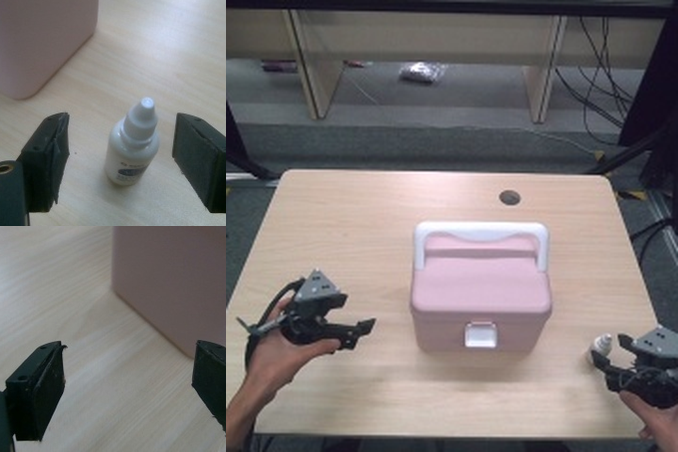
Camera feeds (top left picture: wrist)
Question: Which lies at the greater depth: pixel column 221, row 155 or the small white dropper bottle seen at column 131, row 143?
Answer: The small white dropper bottle seen at column 131, row 143

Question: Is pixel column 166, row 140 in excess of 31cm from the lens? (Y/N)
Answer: N

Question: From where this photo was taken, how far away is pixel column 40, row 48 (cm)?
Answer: 17.6cm

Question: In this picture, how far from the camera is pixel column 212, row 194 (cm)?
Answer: 7.5cm

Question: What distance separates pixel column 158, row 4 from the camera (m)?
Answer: 0.315m

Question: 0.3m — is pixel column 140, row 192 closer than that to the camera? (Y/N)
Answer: Y

